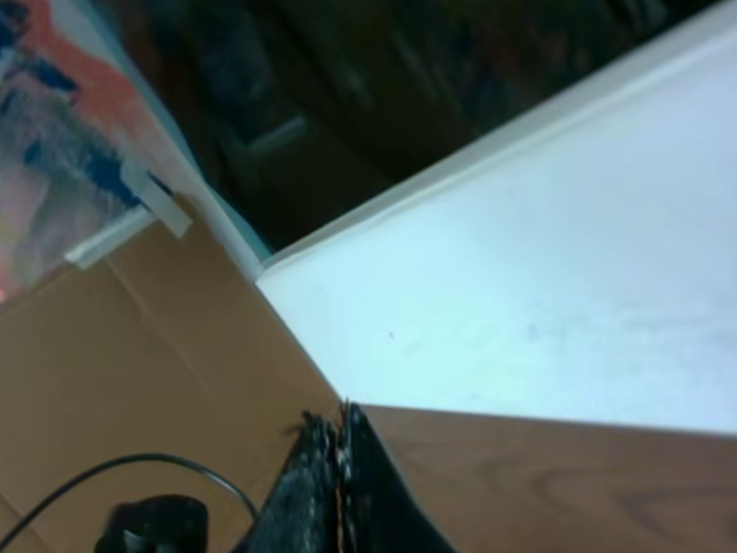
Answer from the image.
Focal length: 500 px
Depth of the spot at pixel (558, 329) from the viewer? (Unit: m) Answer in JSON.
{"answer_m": 0.608}
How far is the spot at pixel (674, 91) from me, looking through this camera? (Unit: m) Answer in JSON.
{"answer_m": 0.400}
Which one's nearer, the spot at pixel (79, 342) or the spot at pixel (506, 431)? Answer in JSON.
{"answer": "spot at pixel (506, 431)"}
